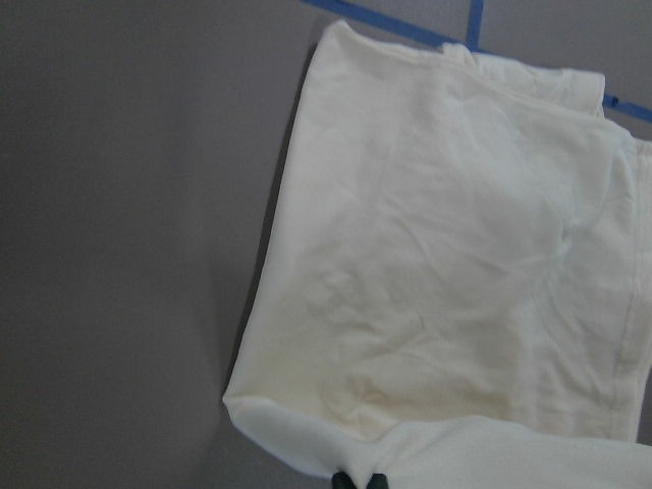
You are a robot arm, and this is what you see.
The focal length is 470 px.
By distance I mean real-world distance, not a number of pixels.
[request] What's the straight distance from the spot at column 33, row 66 over to the spot at column 294, row 60?
[reply] 0.145 m.
[request] In this picture, how far from the camera is the spot at column 33, row 66?
[reply] 0.255 m.
[request] Find the distance between the spot at column 294, row 60 and the camera.
[reply] 0.292 m.
